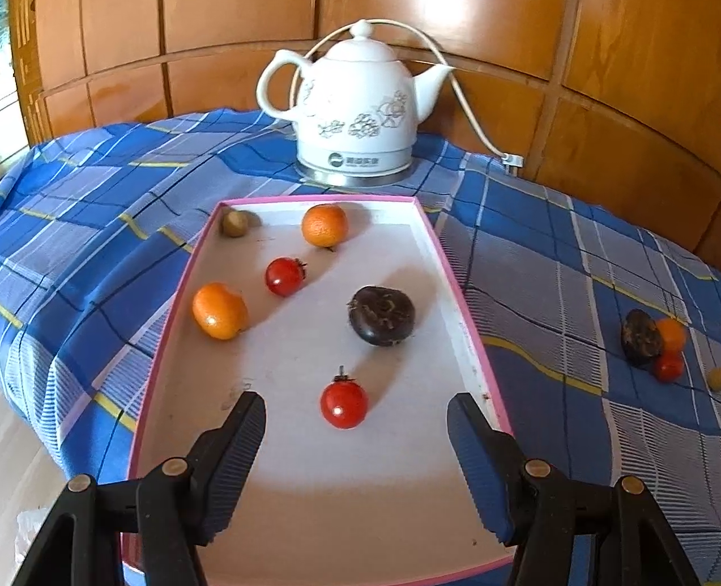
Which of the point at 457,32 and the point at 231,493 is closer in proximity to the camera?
the point at 231,493

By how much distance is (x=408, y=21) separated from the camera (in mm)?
408

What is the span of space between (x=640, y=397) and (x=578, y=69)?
0.452 metres

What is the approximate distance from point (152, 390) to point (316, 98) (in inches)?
13.11

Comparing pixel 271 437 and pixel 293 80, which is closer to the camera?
pixel 271 437

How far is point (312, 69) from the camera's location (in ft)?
1.128

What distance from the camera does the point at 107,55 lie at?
563 mm

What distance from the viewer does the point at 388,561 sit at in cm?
12.9

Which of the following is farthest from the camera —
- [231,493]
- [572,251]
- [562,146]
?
[562,146]

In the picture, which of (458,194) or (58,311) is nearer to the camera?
(58,311)

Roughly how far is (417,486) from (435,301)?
13.9cm

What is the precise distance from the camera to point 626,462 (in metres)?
0.164

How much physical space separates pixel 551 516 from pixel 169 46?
0.882 metres

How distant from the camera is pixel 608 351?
0.243m

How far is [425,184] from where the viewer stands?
1.351 ft

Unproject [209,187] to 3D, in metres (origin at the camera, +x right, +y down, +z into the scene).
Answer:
(-0.181, -0.128, 0.378)

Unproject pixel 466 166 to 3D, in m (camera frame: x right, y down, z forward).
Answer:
(0.156, -0.185, 0.471)

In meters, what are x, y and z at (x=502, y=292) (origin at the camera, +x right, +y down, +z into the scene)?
(0.119, -0.001, 0.277)

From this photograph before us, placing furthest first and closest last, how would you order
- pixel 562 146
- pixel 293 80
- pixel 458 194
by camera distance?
pixel 293 80 → pixel 562 146 → pixel 458 194

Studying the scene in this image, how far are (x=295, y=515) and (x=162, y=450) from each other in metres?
0.082

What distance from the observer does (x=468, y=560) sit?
129 mm

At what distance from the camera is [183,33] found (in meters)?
0.503

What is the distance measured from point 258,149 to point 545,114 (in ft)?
1.427
